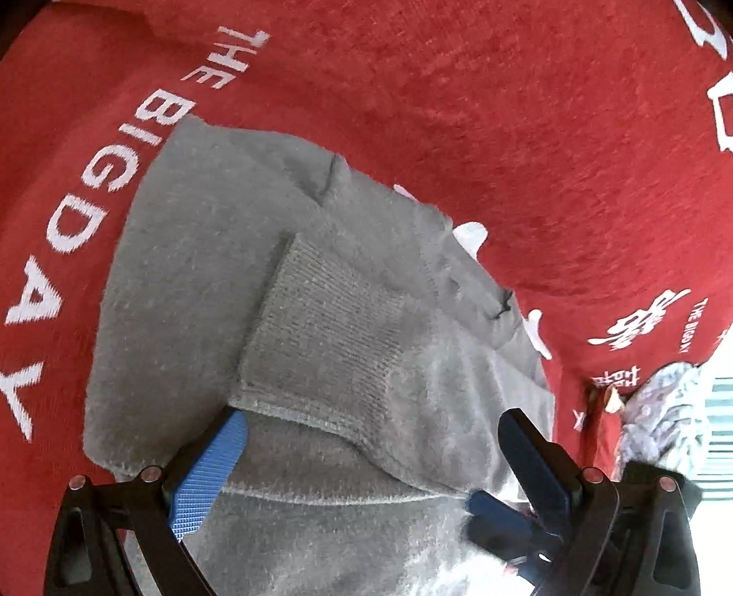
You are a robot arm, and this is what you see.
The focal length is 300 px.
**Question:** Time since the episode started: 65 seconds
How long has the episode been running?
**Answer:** The episode has been running for 65 seconds.

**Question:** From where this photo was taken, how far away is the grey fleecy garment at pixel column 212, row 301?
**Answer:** Approximately 11.3 centimetres.

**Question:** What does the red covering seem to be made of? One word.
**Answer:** Fabric

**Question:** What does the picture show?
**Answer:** A grey knitted garment lies folded on a red cloth with white lettering, with dark gripper fingers with blue pads in front of it.

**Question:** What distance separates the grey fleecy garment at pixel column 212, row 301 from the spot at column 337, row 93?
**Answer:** Around 16.1 centimetres, point to point.

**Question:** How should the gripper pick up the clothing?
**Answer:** Pinch a fold of the soft fabric gently and lift slowly so it doesn't snag or stretch.

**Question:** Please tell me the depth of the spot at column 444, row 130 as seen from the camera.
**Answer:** 18.1 centimetres, roughly.

